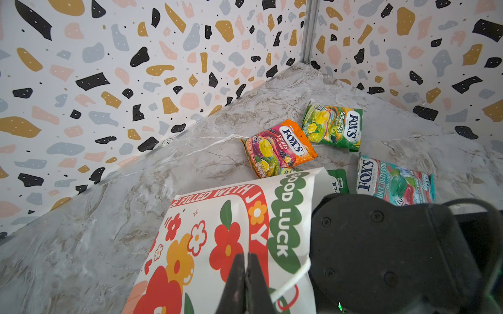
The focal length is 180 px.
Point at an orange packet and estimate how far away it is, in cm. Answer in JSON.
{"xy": [280, 148], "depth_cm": 43.3}
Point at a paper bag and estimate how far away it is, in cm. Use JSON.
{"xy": [252, 216], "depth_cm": 13.2}
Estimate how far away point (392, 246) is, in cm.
8.5
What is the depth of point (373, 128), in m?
0.476
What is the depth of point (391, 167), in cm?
36.9
